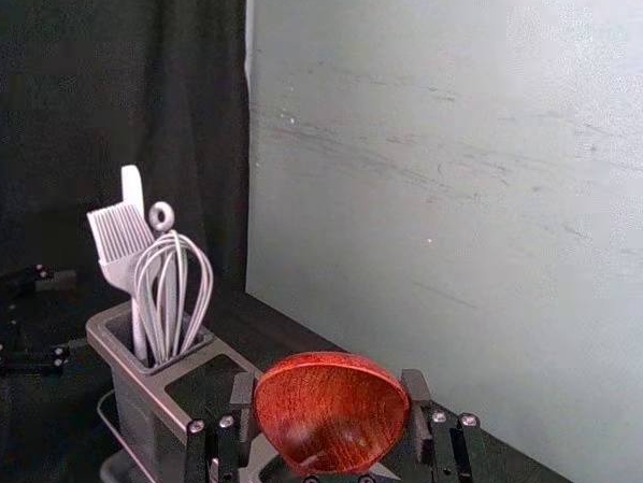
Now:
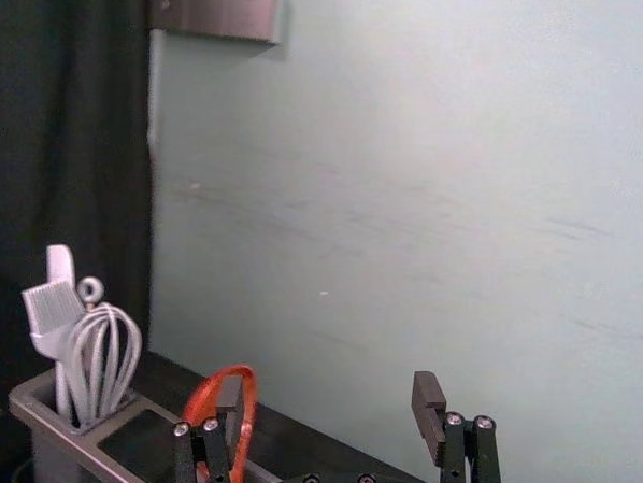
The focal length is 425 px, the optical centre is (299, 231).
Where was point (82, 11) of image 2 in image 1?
out of view
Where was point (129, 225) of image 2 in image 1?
[226, 163]
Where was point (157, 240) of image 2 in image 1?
[254, 180]
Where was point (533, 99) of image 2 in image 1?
out of view
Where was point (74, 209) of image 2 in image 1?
[174, 146]
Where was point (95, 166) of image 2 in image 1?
[192, 101]
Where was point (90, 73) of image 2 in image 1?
[184, 0]
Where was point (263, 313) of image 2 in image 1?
[361, 259]
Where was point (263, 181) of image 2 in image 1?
[366, 113]
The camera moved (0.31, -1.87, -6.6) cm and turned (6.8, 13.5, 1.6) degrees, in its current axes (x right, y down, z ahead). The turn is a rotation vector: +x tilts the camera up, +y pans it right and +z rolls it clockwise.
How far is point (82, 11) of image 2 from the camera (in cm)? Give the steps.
In image 1: out of view, so can't triangulate
Depth by eye ≈ 74.8 cm
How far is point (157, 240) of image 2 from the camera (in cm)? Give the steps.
In image 1: (254, 180)
Lens distortion: small
With the camera's turn undone = (254, 180) rotated by (-6.8, -13.5, -1.6) degrees = (148, 232)
Shift in x = 148 − 157 = -9 px, too small to triangulate
Depth by eye ≈ 97.0 cm
